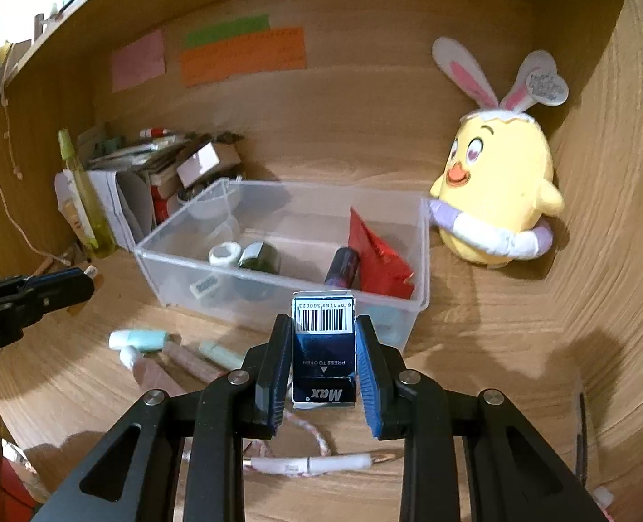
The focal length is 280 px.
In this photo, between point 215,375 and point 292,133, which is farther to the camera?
point 292,133

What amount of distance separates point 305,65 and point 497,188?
287mm

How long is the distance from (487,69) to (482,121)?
0.394 feet

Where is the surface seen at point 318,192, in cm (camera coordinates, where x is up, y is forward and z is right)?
(7.7, 31.1, -0.4)

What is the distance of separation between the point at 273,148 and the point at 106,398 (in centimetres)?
39.2

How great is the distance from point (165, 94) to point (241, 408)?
19.53 inches

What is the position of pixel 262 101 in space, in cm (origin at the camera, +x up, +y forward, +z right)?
(23.2, 35.4, -8.5)

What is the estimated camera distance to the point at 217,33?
0.289 m

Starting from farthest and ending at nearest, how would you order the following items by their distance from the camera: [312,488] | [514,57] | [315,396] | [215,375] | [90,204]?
[90,204]
[514,57]
[215,375]
[312,488]
[315,396]

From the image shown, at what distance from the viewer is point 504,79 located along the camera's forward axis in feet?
0.834

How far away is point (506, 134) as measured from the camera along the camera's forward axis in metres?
0.209

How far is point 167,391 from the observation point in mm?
182

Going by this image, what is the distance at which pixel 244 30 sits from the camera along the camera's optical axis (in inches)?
11.20

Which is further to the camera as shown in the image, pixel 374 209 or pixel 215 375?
pixel 374 209

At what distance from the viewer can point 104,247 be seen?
35.7 centimetres

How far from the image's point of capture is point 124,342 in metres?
0.217

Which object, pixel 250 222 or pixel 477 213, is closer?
pixel 477 213

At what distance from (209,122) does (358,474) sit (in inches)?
18.90

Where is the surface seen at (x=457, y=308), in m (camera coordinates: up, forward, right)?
(-0.048, 0.251, 0.135)

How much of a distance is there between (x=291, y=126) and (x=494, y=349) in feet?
1.236

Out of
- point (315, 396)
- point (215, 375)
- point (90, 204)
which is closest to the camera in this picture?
point (315, 396)

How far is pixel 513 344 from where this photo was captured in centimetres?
20.8

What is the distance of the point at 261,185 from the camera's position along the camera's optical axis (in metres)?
0.325
